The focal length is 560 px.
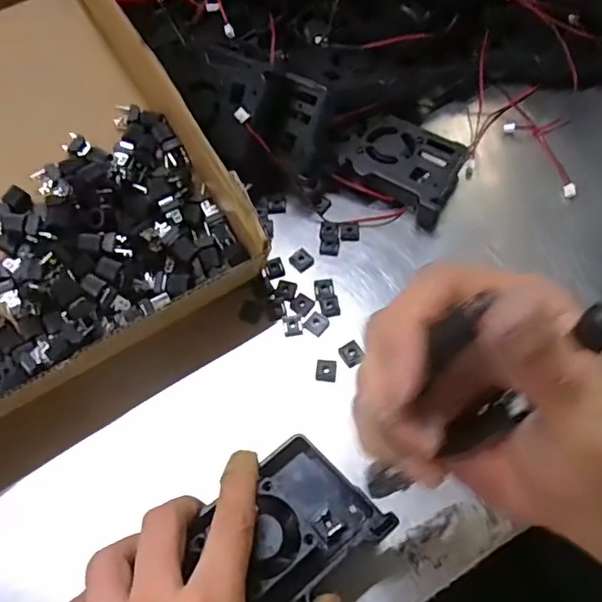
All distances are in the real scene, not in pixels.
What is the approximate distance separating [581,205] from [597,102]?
0.124 metres

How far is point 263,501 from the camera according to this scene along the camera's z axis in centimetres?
27.6

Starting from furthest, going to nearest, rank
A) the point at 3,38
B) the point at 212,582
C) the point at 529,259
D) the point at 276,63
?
the point at 3,38, the point at 276,63, the point at 529,259, the point at 212,582

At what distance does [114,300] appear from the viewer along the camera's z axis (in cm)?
34.2

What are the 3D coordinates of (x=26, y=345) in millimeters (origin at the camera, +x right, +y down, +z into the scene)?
(-166, 27, 337)

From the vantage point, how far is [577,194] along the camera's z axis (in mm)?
403

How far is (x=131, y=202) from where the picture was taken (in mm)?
356

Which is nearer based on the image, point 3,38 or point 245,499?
point 245,499

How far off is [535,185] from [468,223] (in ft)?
0.204

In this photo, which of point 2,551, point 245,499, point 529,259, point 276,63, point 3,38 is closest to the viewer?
point 245,499

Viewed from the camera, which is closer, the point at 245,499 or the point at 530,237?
the point at 245,499

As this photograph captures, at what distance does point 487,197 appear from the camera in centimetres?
40.8

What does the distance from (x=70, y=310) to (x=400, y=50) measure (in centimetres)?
32.2

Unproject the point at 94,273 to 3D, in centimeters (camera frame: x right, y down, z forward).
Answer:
(-12.7, -1.7, 34.3)

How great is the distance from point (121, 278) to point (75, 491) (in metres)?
0.129

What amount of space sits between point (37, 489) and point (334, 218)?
0.257 metres

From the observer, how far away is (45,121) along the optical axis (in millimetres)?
616

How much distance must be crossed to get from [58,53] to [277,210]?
0.373m

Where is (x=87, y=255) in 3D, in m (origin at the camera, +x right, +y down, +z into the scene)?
(-0.132, -0.028, 0.345)

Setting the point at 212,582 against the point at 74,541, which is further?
the point at 74,541

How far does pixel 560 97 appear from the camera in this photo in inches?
18.58

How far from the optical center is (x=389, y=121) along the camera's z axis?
42.4cm

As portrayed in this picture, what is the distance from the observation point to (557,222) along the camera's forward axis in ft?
1.285
